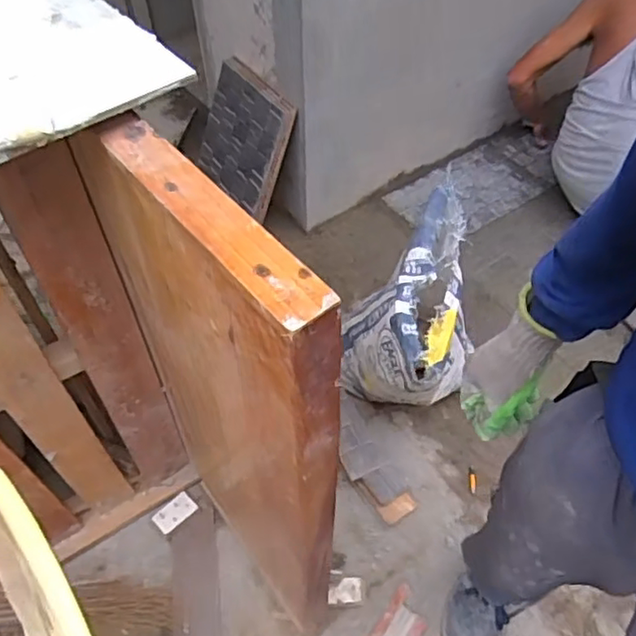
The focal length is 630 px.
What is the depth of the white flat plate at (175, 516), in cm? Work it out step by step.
Endpoints: (157, 527), (191, 498)
Physical size ≈ 9.4 cm
Apparent size = sqrt((191 - 157)^2 + (527 - 498)^2) = 45 px
Distance from the camera = focal length * physical size / apparent size = 630 * 9.4 / 45 = 131.6 cm
